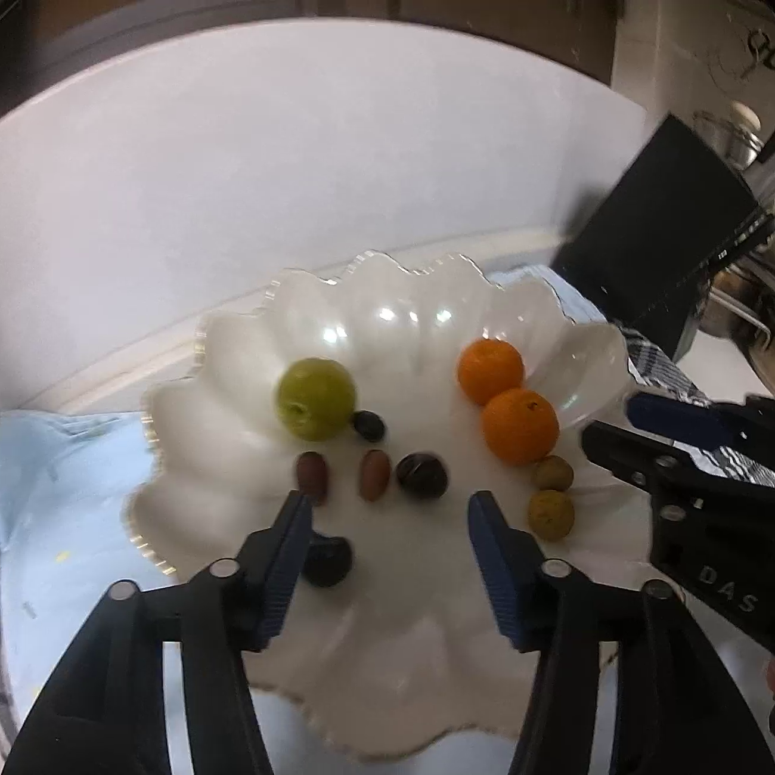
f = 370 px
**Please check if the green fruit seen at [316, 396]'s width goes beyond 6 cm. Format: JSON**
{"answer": false}

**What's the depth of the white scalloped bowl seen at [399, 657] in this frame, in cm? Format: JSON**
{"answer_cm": 13.0}

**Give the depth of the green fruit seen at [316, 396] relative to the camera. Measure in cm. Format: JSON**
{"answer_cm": 19.5}

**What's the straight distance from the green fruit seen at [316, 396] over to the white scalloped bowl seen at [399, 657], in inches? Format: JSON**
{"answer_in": 5.4}

